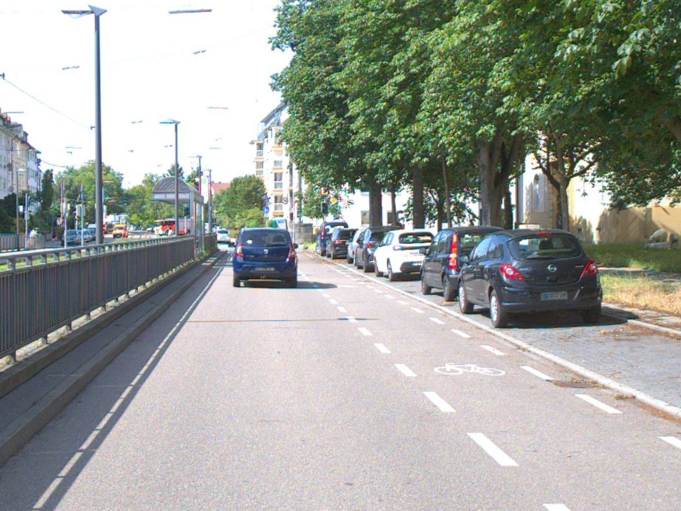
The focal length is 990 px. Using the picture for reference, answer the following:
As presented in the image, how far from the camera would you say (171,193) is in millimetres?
37858

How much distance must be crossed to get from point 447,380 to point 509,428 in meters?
2.45

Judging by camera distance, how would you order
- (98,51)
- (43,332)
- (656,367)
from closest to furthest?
(43,332) < (656,367) < (98,51)

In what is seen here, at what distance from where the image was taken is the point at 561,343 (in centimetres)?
1365

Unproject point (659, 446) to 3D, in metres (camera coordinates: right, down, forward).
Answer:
(2.32, 1.33, 7.43)

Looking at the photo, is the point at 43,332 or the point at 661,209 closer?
the point at 43,332

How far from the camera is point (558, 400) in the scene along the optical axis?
9.47 metres

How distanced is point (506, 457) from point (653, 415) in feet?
8.05

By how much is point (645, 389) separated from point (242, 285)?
16691 millimetres

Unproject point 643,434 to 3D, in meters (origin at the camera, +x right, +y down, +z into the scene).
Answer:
(2.35, 1.32, 7.90)

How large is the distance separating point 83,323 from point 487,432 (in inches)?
265

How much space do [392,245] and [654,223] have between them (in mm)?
30876

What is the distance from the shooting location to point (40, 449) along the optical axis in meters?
6.73

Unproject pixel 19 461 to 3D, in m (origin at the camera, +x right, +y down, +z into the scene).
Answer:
(-2.08, 1.27, 6.35)

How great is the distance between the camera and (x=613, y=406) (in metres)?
9.18

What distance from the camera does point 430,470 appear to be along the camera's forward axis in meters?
6.53

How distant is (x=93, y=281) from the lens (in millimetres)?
13485

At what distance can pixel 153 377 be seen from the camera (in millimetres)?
10263

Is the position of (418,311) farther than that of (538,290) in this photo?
Yes

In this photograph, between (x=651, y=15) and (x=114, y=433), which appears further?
(x=651, y=15)

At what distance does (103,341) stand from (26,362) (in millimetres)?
2938

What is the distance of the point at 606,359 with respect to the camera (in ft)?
39.7

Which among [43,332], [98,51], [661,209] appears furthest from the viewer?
[661,209]
